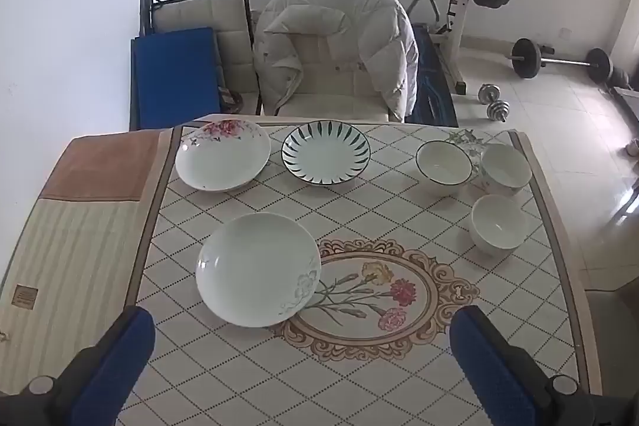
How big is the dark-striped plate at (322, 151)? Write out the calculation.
Actual size ≈ 18.3 cm
Edge pixels: (282, 152), (369, 152)
Size in pixels = 369 − 282 = 87 px
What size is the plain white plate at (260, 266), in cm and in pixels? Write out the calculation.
Actual size ≈ 21.0 cm
Edge pixels: (196, 269), (320, 269)
Size in pixels = 320 − 196 = 124 px
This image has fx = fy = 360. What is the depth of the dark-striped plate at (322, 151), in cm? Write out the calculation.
Depth = focal length × actual size / size in pixels = 360 × 18.3 / 87 = 75.7 cm
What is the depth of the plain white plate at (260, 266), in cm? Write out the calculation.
Depth = focal length × actual size / size in pixels = 360 × 21.0 / 124 = 61.0 cm
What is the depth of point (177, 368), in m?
0.51
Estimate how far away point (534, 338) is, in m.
0.49
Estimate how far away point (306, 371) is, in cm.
50.1
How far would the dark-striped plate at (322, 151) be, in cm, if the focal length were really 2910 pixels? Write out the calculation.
Depth = focal length × actual size / size in pixels = 2910 × 18.3 / 87 = 612.1 cm
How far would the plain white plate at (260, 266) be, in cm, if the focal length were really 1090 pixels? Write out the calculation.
Depth = focal length × actual size / size in pixels = 1090 × 21.0 / 124 = 184.6 cm
